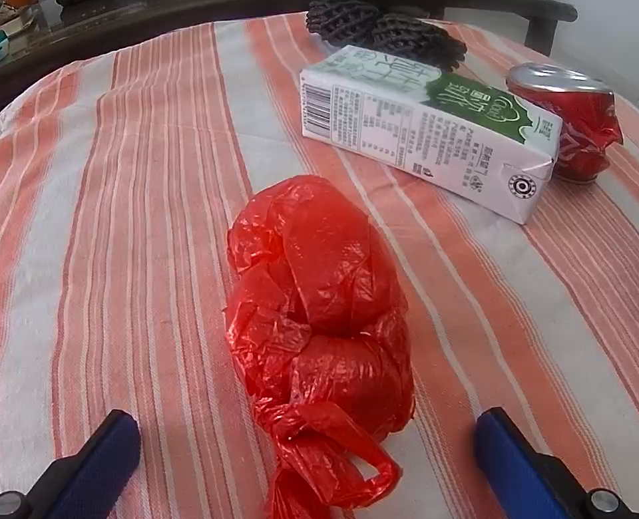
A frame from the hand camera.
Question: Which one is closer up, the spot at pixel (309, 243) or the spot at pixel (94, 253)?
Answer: spot at pixel (309, 243)

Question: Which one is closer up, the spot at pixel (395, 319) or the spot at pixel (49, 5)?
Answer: spot at pixel (395, 319)

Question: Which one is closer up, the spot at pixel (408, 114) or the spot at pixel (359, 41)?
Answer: spot at pixel (408, 114)

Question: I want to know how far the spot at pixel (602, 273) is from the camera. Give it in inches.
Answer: 6.0

